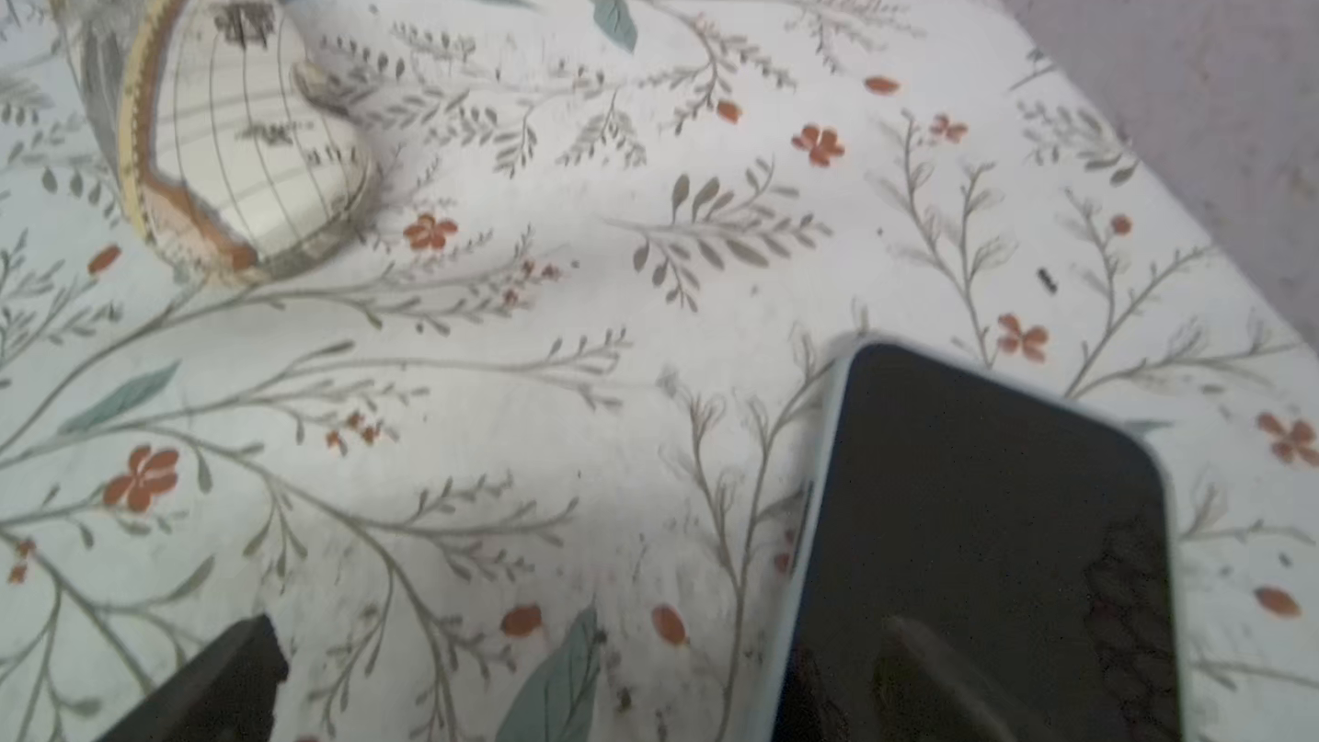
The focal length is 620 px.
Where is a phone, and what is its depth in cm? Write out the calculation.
Position in the image: (988, 513)
Endpoints: (784, 606), (1172, 600)
Span in the image = √((1172 - 784)² + (606 - 600)²) = 388 px
Actual span ≈ 8.3 cm
Distance from the camera = focal length × actual span / span in the image = 620 × 8.3 / 388 = 13.3 cm
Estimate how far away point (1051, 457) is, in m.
0.14
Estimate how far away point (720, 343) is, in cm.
16.6
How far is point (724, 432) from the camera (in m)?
0.15
